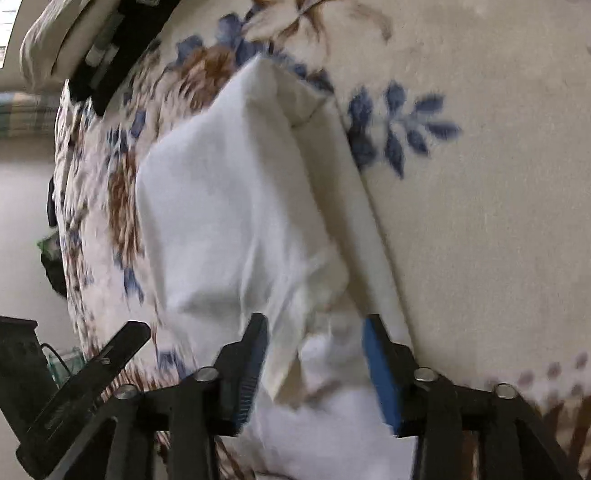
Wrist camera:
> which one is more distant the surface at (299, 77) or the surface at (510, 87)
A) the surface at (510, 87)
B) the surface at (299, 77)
B
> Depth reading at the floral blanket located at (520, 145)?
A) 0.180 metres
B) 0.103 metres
B
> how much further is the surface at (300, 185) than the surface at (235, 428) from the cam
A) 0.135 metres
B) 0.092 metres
B
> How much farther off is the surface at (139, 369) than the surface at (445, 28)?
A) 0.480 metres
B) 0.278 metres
B
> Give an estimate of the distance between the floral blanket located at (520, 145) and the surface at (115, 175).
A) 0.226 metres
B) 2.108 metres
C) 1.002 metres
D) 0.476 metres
D
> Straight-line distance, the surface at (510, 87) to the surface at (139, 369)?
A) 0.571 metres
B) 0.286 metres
A
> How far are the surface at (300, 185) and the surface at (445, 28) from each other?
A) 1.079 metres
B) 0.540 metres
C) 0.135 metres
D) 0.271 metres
C
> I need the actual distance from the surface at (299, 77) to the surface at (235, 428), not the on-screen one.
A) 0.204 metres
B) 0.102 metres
A
